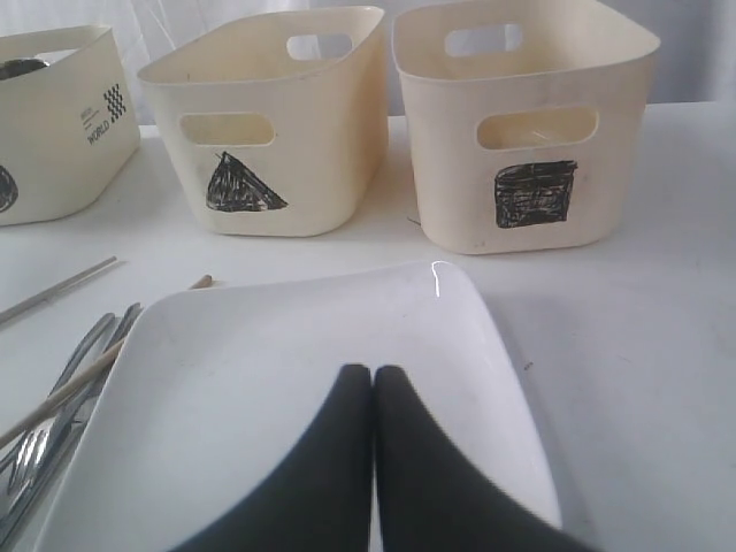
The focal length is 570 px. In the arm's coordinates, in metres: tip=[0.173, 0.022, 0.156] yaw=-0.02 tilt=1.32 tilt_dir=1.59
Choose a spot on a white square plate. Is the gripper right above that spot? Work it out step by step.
White square plate: pixel (289, 368)
Where the gripper would land: below the image
Gap right in the image ≈ -0.064 m
Gap up in the image ≈ 0.153 m
Image right, in the arm's axes = (cos(yaw), sin(yaw)) = (cos(-0.02), sin(-0.02)) = (1.000, -0.020)
Image up, in the arm's axes = (-sin(yaw), cos(yaw)) = (0.020, 1.000)
Move = gap right × image right + gap up × image up = -0.064 × (1.000, -0.020) + 0.153 × (0.020, 1.000) = (-0.061, 0.154) m
Target = tip + move = (0.173, 0.022) + (-0.061, 0.154) = (0.112, 0.176) m
Distance to move = √((-0.061)² + 0.154²) = 0.166 m
Lined up (within 0.02 m)? 0.166 ≥ 0.02, so no
